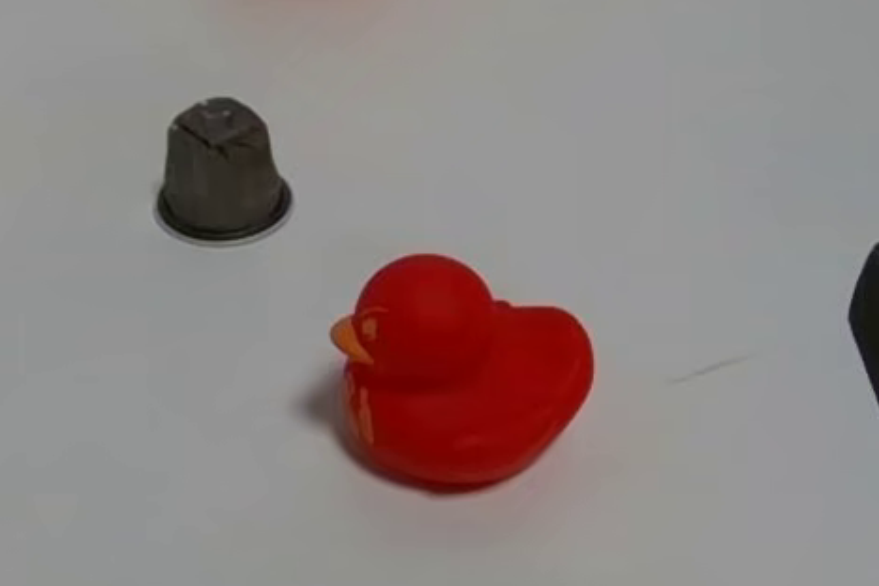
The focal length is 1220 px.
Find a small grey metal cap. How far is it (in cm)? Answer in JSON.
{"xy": [222, 168], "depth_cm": 30.5}
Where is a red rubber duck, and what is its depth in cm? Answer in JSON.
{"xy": [466, 374], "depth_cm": 24.5}
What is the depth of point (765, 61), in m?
0.379
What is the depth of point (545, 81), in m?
0.372
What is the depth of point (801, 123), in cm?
35.2
